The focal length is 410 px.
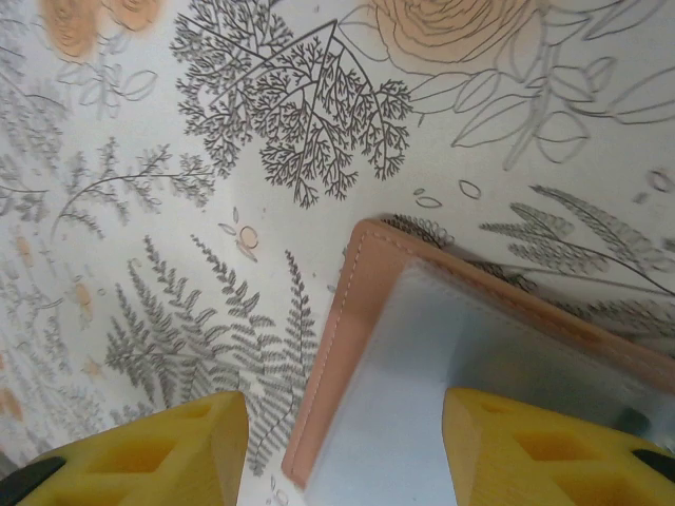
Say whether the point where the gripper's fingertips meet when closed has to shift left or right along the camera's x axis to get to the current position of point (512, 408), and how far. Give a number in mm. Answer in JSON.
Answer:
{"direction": "right", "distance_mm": 31}

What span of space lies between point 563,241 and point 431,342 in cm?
3.7

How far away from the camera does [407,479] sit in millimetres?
117

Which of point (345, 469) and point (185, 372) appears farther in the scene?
point (185, 372)

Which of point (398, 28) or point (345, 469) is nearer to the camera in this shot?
point (398, 28)

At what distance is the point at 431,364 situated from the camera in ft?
0.33

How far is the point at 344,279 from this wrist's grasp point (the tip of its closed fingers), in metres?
0.04

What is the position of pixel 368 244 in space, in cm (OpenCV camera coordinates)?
(0.7, -0.2, 10.8)

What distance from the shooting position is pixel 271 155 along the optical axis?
0.395 feet

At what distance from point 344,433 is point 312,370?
0.02 metres

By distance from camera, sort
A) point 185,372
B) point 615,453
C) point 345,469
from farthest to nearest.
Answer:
point 185,372, point 345,469, point 615,453

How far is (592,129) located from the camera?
0.257 ft

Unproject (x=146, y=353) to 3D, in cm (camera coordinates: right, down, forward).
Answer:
(-8.9, 4.6, 18.7)

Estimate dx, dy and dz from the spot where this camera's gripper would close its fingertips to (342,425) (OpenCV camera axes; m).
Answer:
(-0.001, 0.017, 0.031)

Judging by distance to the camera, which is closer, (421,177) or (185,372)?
(421,177)

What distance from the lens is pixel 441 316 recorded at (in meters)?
0.10

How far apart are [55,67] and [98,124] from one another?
3.3cm

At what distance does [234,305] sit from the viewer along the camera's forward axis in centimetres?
14.6

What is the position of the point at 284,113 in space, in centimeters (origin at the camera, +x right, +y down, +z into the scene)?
(-1.6, -3.9, 11.4)

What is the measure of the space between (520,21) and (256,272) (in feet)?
0.33

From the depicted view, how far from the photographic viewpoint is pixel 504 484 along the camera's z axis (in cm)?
6.2

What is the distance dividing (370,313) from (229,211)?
0.192 feet

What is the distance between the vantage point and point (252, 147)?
123 mm

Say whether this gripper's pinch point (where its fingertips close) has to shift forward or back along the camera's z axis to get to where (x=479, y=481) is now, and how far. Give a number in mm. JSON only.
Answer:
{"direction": "back", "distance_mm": 21}

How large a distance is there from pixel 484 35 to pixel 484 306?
57 millimetres

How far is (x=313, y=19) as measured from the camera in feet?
0.34

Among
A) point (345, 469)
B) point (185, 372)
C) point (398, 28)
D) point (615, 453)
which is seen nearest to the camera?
point (615, 453)
